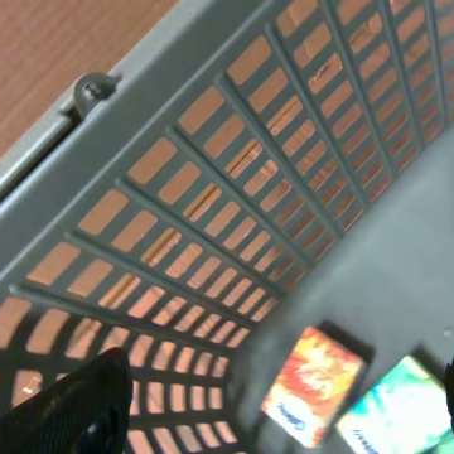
**Tell me if the orange packet located at [320, 371] is further right than the fingers.**
Yes

**From the fingertips, how far forward (along the gripper axis) is the orange packet located at [320, 371]?**
16 centimeters

